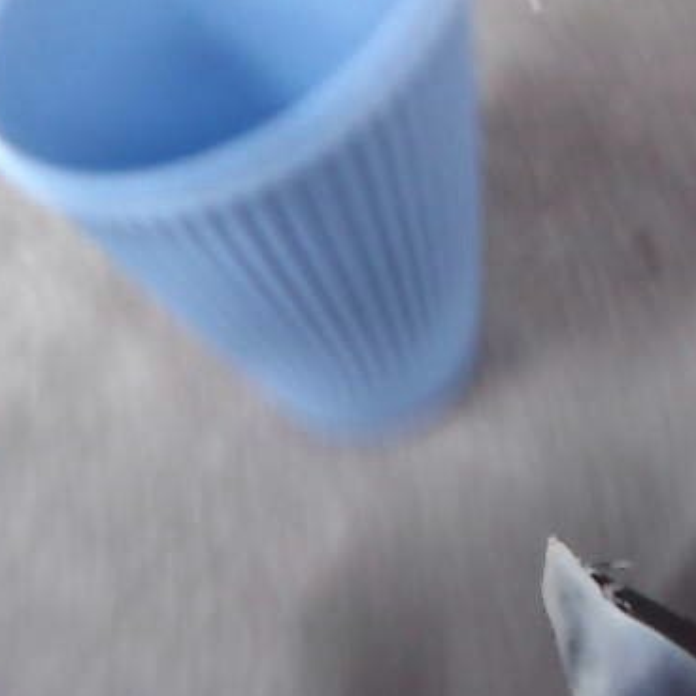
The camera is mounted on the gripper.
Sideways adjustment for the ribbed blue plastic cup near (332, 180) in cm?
Right 1.0 centimeters.
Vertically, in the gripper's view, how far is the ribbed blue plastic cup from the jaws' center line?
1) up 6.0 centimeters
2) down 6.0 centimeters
1
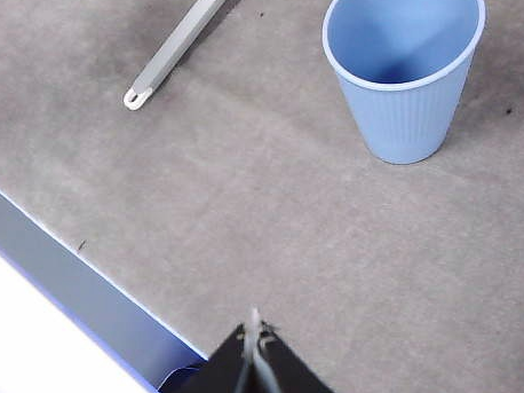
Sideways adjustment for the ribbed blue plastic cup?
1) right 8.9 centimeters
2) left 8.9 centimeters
1
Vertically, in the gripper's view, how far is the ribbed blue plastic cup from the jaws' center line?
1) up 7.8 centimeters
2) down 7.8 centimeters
1
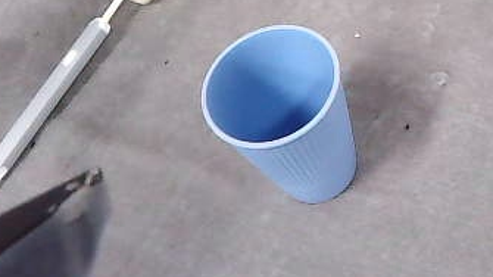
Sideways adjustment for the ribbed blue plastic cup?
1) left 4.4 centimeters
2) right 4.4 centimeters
1
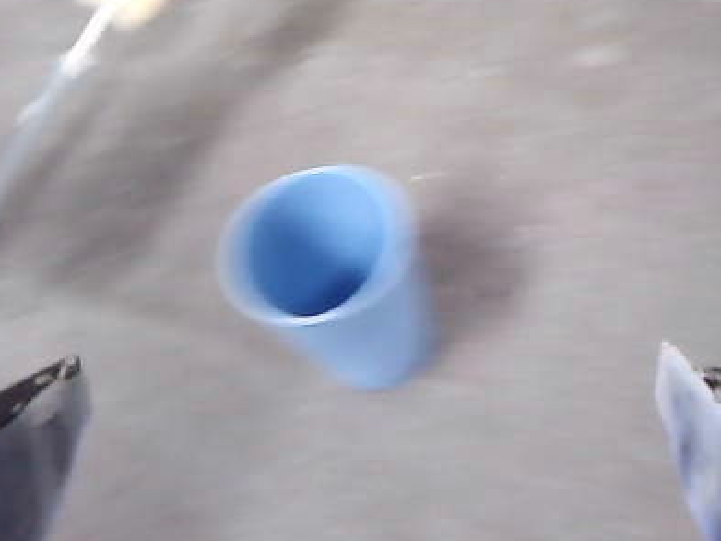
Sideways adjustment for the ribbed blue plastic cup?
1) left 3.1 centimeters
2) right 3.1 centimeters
1
